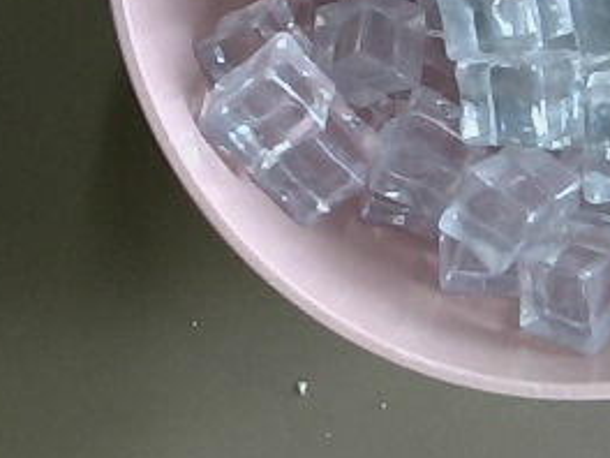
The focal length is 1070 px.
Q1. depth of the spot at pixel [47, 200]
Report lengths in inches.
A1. around 12.5 inches

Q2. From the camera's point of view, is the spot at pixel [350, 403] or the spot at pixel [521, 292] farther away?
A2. the spot at pixel [350, 403]

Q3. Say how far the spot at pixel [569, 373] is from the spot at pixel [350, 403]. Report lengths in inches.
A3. around 4.1 inches

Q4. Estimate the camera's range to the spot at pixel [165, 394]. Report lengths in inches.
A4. around 12.9 inches

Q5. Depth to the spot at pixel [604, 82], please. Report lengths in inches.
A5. around 9.2 inches

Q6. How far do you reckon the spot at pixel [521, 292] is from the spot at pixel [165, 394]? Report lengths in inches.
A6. around 4.8 inches

